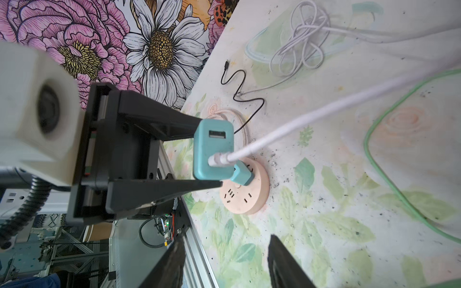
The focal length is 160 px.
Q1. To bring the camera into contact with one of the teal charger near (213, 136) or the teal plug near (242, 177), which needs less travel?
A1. the teal charger

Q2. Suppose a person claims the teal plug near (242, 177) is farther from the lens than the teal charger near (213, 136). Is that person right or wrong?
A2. right

